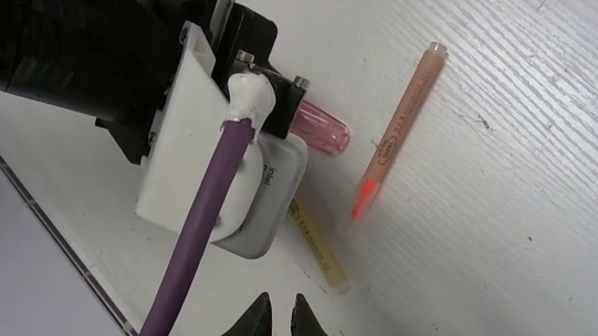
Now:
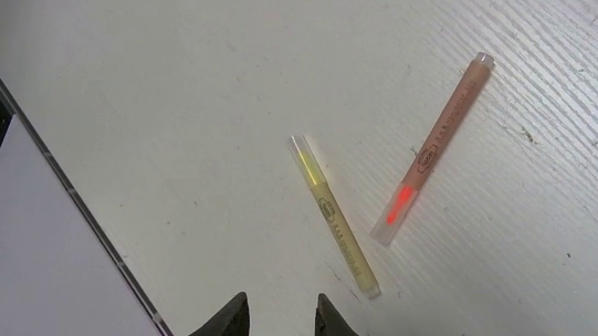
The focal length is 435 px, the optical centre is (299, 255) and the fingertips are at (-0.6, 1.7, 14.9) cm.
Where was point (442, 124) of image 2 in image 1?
[400, 115]
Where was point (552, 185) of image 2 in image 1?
[510, 170]
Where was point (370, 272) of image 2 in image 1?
[338, 267]
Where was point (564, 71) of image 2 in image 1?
[515, 57]
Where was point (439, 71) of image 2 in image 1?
[394, 62]
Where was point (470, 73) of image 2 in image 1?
[424, 63]
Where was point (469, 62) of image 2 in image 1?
[423, 52]
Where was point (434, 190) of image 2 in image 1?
[397, 181]
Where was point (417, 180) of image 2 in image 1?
[378, 172]
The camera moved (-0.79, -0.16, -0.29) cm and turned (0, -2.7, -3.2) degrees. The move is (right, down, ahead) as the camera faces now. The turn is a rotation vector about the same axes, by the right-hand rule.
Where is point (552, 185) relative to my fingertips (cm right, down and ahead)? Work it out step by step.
Match in image 1: (510, 170)
Lens distortion: small, but the point shifts too little to triangulate reliably
Depth ~ 22.7 cm
Right of the camera = (x - centre x) * depth / focal length = (552 - 299) * 22.7 / 435 = 13.2 cm
Down from the camera = (y - centre y) * depth / focal length = (185 - 255) * 22.7 / 435 = -3.7 cm
From the fingertips = (right, down, depth) - fingertips = (13.2, -3.7, 22.7) - (-0.6, 1.7, 14.9) = (13.8, -5.4, 7.8) cm
Would the fingertips close on that exact spot? no
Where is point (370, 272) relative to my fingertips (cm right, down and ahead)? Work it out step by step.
Match in image 1: (338, 267)
Lens distortion: small
Corrected for the turn = (338, 267) rotated by (0, 2.7, 3.2) degrees = (358, 270)
Shift in x = 358 - 370 = -12 px
Pixels from centre = 358 - 299 = 59 px
Depth = (focal length * move right - pixels from centre * move ahead) / shift = (435 * (-0.79) - 59 * (-0.29)) / (-12) = (-343.65 - (-17.11)) / (-12) = -326.54 / (-12) = 27.2 cm
Right of the camera = (x - centre x) * depth / focal length = (370 - 299) * 27.2 / 435 = 4.4 cm
Down from the camera = (y - centre y) * depth / focal length = (272 - 255) * 27.2 / 435 = 1.1 cm
From the fingertips = (right, down, depth) - fingertips = (4.4, 1.1, 27.2) - (-0.6, 1.7, 14.9) = (5.0, -0.6, 12.3) cm
Would the fingertips close on that exact spot? no
